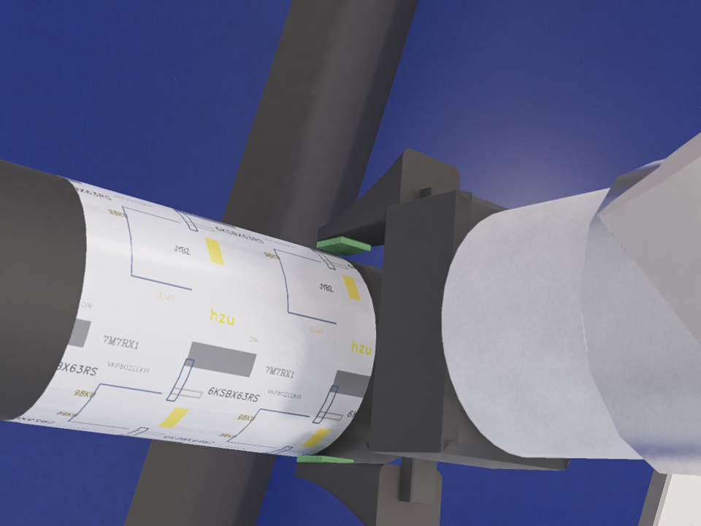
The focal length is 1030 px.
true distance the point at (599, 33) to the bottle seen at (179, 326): 4.4 feet.
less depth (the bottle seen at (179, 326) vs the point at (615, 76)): The bottle seen at (179, 326).
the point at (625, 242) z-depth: 0.7 feet.
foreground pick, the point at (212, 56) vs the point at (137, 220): The point at (137, 220).
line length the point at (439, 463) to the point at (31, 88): 2.7 feet.
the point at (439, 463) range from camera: 4.9 feet.
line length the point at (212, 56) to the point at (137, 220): 4.1 feet.
